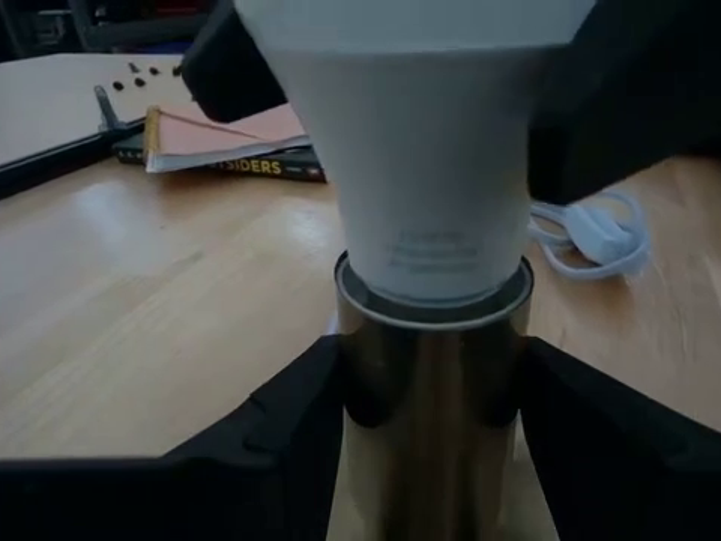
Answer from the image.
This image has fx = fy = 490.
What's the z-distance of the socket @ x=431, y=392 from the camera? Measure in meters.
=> about 0.084 m
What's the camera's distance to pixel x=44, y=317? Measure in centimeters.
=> about 23.1 cm
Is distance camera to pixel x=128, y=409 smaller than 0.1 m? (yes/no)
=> no
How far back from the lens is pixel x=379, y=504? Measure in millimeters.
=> about 106 mm
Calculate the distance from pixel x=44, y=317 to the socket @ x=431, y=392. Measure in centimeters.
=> about 21.6 cm
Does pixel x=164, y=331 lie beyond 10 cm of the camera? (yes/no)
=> yes
